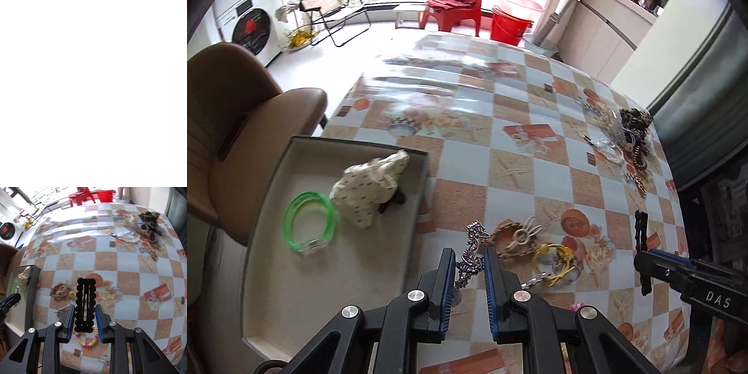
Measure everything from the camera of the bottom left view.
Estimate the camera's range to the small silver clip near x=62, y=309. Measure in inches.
Around 9 in
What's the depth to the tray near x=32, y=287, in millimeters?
Around 265 mm
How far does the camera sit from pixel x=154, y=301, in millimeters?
Around 201 mm
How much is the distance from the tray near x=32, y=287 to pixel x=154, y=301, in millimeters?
Around 401 mm
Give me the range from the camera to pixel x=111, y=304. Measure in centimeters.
Around 22 cm
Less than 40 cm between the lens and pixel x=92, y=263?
Yes
